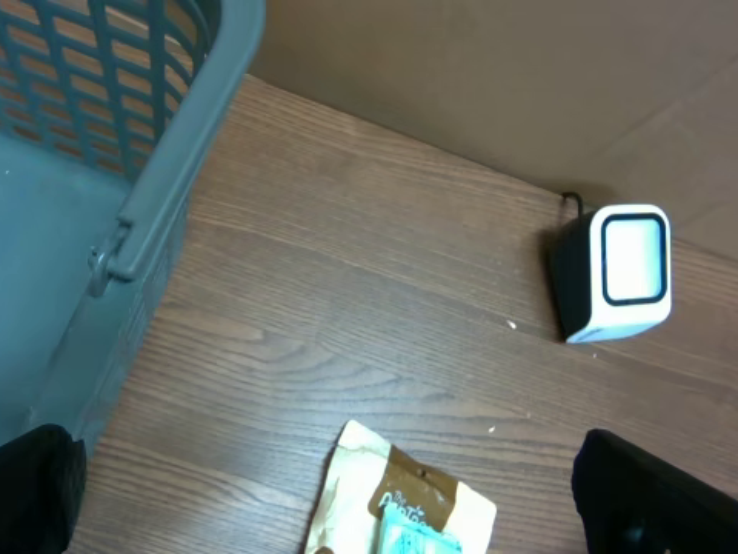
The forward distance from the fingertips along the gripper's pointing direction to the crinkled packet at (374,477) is 230 millimeters.
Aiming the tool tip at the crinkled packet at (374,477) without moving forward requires 47 millimeters right and 260 millimeters down.
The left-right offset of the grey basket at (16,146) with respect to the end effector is 259 millimeters left.
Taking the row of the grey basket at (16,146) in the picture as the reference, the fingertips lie below it.
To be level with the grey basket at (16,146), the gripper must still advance 360 millimeters.
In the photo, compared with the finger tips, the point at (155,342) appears higher.
